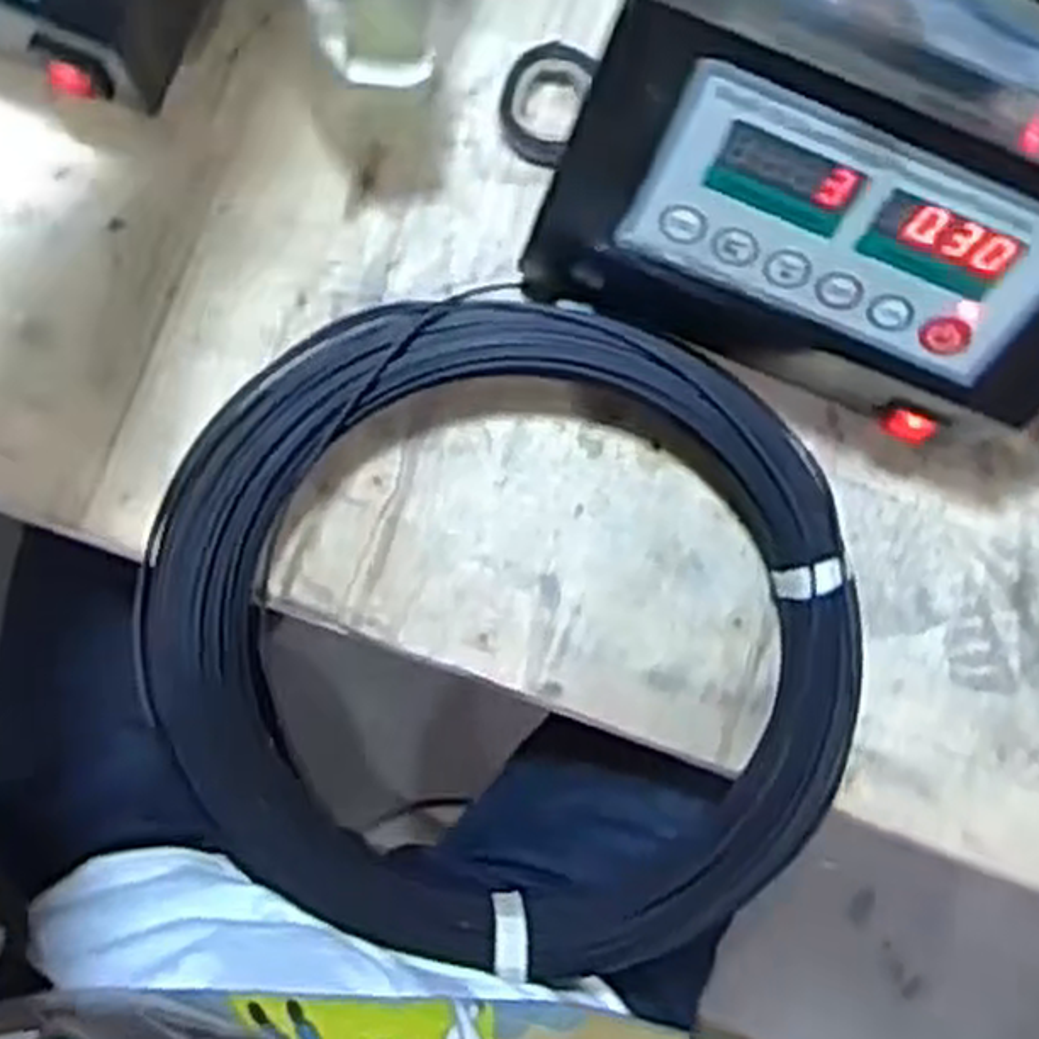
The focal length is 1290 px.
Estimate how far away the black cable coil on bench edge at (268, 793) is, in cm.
58.3
